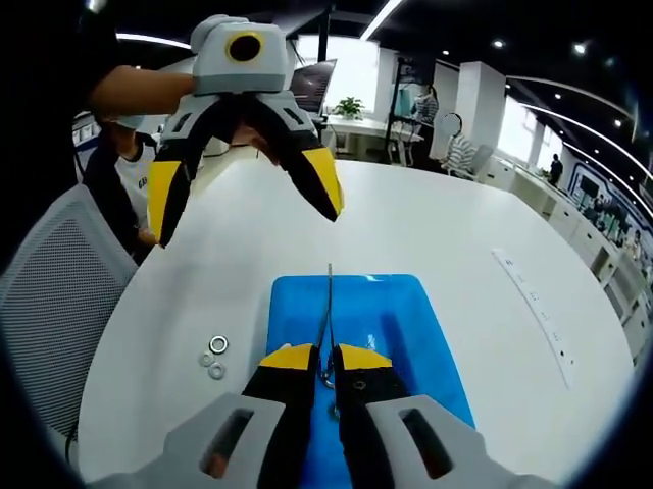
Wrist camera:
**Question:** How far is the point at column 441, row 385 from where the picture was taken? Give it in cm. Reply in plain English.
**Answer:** The camera sees the point at column 441, row 385 at a depth of 11.3 centimeters.

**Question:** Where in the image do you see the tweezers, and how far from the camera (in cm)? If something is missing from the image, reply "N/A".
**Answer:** column 329, row 302, 17.8 centimeters

